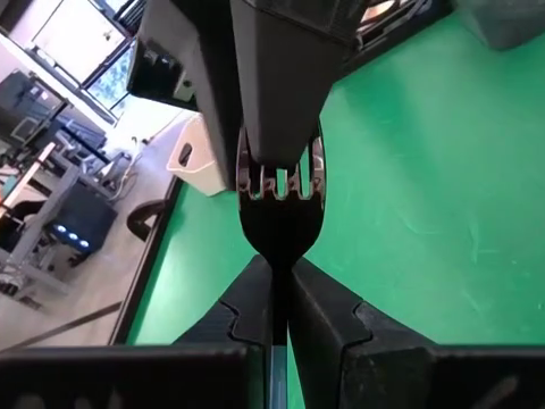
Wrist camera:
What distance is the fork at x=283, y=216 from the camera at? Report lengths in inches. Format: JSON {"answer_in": 4}
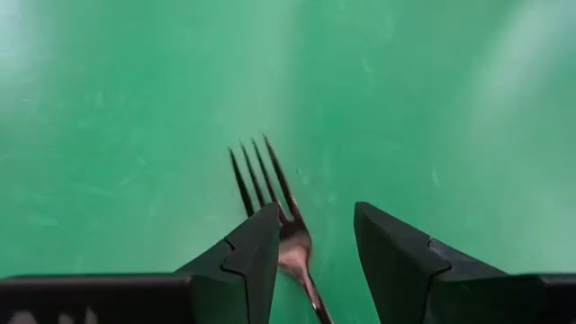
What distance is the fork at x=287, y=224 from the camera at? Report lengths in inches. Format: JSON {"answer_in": 6}
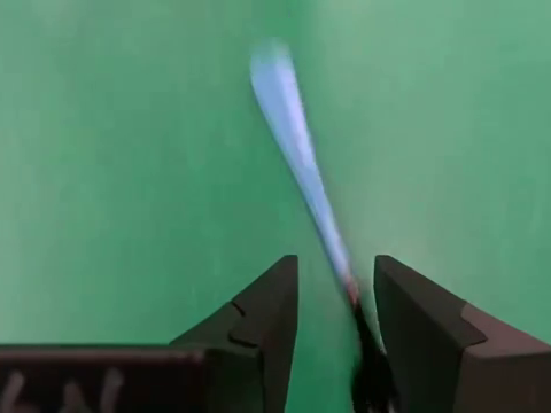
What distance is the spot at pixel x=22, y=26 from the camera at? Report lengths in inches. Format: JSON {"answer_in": 7}
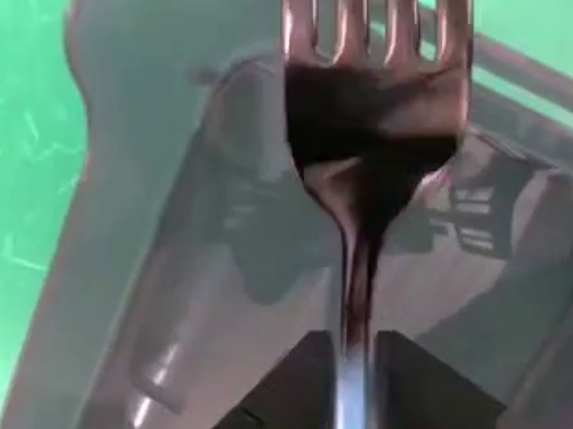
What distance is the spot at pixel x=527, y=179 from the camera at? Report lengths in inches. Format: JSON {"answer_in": 6}
